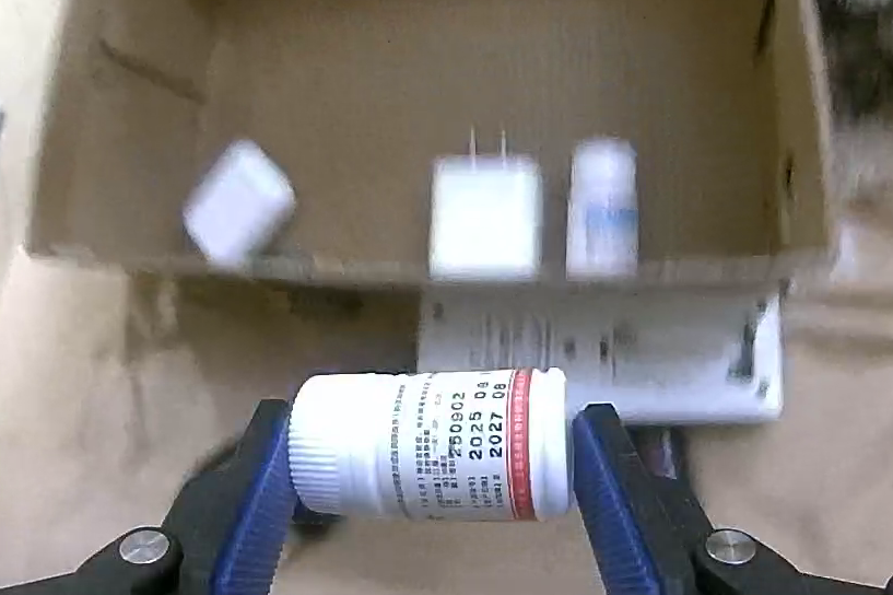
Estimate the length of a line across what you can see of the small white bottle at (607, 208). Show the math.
Physical size ≈ 2.5 cm
Endpoints: (568, 208), (637, 208)
Apparent size = 637 − 568 = 69 px
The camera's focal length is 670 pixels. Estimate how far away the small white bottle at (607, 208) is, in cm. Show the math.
Depth = focal length × physical size ÷ apparent size = 670 × 2.5 ÷ 69 = 24.3 cm
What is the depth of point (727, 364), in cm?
20.3
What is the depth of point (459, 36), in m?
0.292
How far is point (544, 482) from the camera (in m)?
0.104
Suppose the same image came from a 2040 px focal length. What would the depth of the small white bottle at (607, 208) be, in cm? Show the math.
Depth = focal length × physical size ÷ apparent size = 2040 × 2.5 ÷ 69 = 73.9 cm
